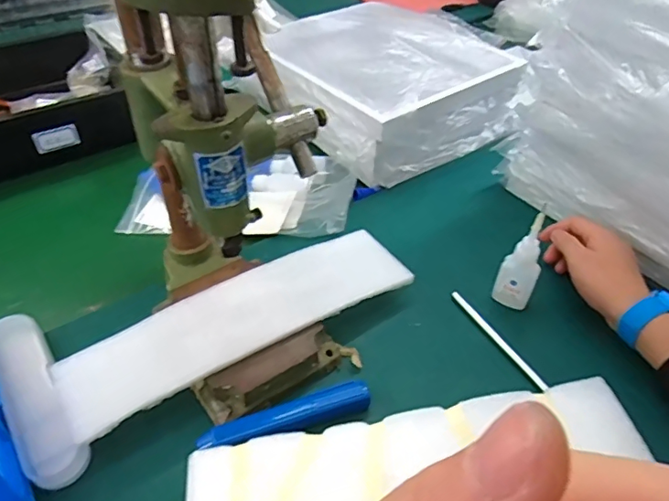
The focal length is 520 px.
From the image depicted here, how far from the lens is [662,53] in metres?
0.446

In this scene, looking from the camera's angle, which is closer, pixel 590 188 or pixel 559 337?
pixel 559 337

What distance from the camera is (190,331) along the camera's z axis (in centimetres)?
44.9

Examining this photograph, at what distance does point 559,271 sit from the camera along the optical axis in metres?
0.561

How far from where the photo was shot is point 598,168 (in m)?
0.544

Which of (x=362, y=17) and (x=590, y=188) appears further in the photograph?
(x=362, y=17)

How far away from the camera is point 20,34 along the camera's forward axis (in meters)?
1.099

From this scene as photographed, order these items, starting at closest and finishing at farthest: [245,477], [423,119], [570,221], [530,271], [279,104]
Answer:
[245,477]
[279,104]
[530,271]
[570,221]
[423,119]

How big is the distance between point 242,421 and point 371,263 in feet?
0.652

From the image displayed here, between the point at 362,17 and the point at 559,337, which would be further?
the point at 362,17

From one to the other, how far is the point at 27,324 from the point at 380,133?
412 millimetres

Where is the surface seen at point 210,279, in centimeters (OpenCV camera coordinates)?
(-12.3, 2.8, 50.8)

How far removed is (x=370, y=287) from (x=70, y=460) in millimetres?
289

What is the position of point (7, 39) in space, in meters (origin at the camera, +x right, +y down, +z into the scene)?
(-0.696, -0.449, 1.093)

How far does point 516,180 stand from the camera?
0.642 meters

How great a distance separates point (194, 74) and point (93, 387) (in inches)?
10.33

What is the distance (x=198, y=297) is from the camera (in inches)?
18.80

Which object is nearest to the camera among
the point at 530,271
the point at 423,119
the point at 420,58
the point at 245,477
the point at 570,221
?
the point at 245,477

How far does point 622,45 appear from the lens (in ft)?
1.545

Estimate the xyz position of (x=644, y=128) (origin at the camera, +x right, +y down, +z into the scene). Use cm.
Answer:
(28.2, -11.1, 47.8)

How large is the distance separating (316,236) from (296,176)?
0.114 m

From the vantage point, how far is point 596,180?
55.6 cm

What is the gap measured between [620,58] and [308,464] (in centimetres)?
44.1
